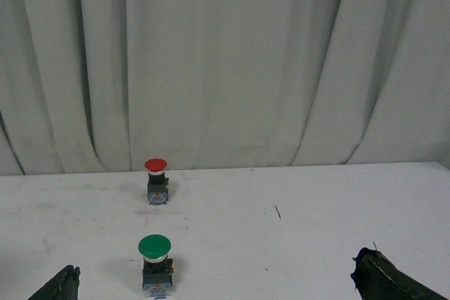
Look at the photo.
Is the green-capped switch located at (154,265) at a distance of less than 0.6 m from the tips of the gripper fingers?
yep
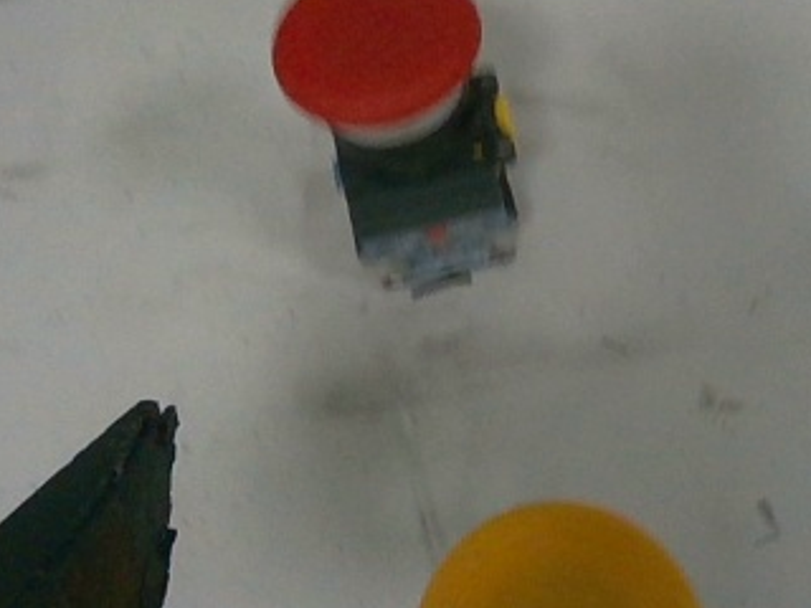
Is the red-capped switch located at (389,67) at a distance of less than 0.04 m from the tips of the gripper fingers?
nope
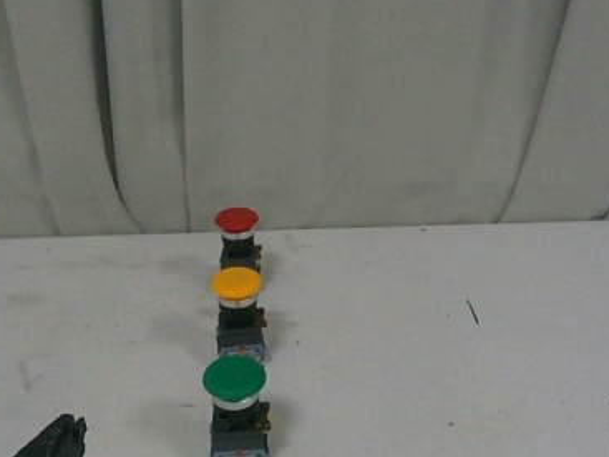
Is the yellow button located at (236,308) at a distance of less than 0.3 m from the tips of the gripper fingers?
nope
